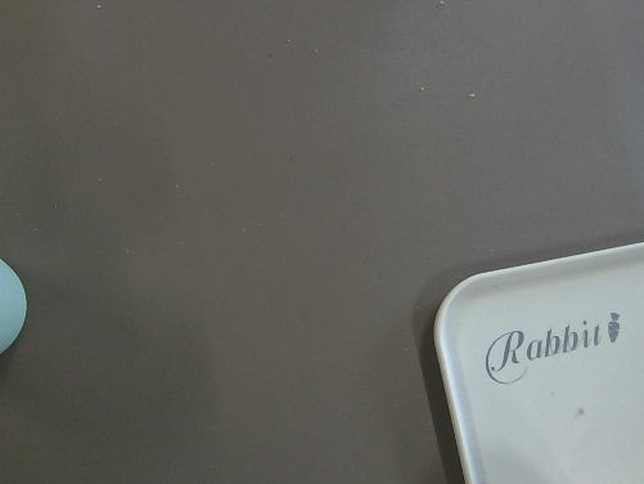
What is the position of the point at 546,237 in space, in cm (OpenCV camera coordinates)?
(13.3, -0.3, 36.0)

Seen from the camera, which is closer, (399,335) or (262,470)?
(262,470)

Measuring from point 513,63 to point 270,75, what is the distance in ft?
0.496

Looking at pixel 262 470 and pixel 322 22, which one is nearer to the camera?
pixel 262 470

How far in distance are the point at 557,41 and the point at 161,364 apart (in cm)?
30.8

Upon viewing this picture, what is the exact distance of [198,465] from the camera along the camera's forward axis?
30.7 cm

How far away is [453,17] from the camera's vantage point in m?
0.372

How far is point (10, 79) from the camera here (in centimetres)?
32.0

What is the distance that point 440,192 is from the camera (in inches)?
13.89

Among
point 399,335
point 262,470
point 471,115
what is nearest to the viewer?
point 262,470

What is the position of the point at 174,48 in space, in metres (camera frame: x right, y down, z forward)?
(-0.084, -0.110, 0.338)

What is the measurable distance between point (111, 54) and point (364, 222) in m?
0.171

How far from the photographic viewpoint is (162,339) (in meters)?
0.313

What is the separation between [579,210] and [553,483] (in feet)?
0.518

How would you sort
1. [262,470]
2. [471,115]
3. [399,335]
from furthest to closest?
1. [471,115]
2. [399,335]
3. [262,470]

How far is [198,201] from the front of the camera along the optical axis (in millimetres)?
327

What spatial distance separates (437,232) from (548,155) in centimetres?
8.7

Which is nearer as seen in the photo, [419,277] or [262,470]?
[262,470]

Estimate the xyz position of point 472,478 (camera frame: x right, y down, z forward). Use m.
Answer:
(0.081, 0.127, 0.326)

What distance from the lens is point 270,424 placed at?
31.6 cm

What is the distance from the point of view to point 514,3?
0.380m

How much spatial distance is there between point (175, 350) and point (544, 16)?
0.997 feet

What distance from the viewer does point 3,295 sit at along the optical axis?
0.253 m
